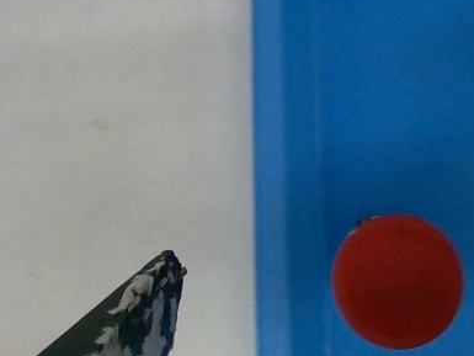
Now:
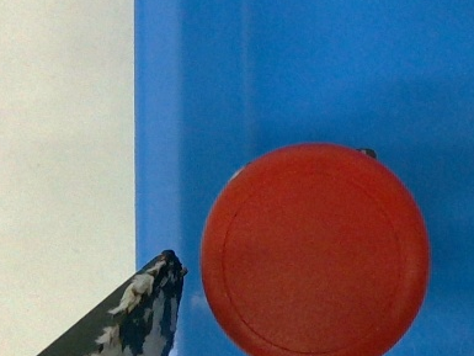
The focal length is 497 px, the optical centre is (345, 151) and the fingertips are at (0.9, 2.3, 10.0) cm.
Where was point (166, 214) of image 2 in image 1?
[275, 262]
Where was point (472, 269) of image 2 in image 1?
out of view
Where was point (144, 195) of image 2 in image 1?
[261, 249]
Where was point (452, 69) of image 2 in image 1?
[466, 157]
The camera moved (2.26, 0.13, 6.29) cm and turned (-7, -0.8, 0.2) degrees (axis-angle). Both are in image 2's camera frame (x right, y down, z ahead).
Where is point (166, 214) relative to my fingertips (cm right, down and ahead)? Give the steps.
In image 1: (275, 262)
Lens distortion: small
Corrected for the turn = (275, 262) rotated by (7, 0.8, -0.2) degrees = (284, 200)
Parallax in x = 284 - 166 = 118 px
Pixels from centre = 284 - 345 = -61 px
Depth = (focal length · move right - pixels from centre · move ahead) / parallax = (497 · 2.26 - (-61) · 6.29) / 118 = (1123.22 - (-383.69)) / 118 = 1506.91 / 118 = 12.8 cm
Right of the camera = (x - centre x) · depth / focal length = (166 - 345) · 12.8 / 497 = -4.6 cm
Down from the camera = (y - centre y) · depth / focal length = (214 - 151) · 12.8 / 497 = 1.6 cm
From the fingertips = (right, down, depth) - fingertips = (-4.6, 1.6, 12.8) - (0.9, 2.3, 10.0) = (-5.5, -0.7, 2.8) cm
Is that point where the fingertips would close? no
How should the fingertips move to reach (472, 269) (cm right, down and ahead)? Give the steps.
In image 1: out of view, so can't triangulate
Depth ≈ 14.7 cm
Right of the camera = (x - centre x) · depth / focal length = (472 - 345) · 14.7 / 497 = 3.8 cm
Down from the camera = (y - centre y) · depth / focal length = (269 - 151) · 14.7 / 497 = 3.5 cm
From the fingertips = (right, down, depth) - fingertips = (3.8, 3.5, 14.7) - (0.9, 2.3, 10.0) = (2.9, 1.2, 4.7) cm
Is that point where the fingertips would close? no
